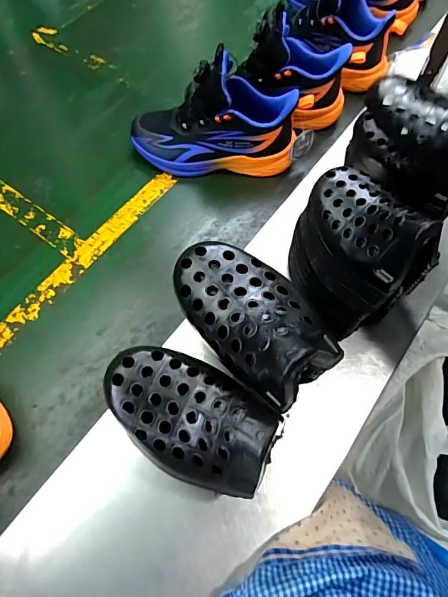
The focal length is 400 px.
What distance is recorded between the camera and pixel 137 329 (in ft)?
1.69

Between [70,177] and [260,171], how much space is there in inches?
11.62

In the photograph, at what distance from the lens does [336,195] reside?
40.1 centimetres

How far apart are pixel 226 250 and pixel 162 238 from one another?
265mm

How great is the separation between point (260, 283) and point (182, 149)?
36.0cm

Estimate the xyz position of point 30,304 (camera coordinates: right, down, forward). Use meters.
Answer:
(-0.255, 0.007, 0.531)

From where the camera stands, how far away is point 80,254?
1.849ft

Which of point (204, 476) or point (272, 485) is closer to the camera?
point (204, 476)

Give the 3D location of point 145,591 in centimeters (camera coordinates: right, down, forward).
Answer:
(-7.5, 28.1, 38.7)

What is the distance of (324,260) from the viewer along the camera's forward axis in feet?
1.38

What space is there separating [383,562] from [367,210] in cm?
32.4

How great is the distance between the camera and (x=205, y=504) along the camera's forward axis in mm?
414

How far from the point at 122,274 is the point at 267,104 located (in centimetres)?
31.3

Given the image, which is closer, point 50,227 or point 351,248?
point 351,248

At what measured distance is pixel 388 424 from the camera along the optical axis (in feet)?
2.44

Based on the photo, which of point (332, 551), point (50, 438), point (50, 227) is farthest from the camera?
point (50, 227)

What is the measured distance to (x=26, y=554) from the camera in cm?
39.2

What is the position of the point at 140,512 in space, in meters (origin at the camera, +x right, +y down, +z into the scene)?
(-0.086, 0.219, 0.415)

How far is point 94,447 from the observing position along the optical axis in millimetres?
435

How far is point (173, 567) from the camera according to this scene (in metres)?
0.39

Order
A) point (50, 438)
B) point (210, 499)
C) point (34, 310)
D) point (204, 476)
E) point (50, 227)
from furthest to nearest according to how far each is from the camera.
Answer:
point (50, 227) → point (34, 310) → point (50, 438) → point (210, 499) → point (204, 476)

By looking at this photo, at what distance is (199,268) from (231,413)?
0.375 ft

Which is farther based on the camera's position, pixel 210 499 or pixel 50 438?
pixel 50 438
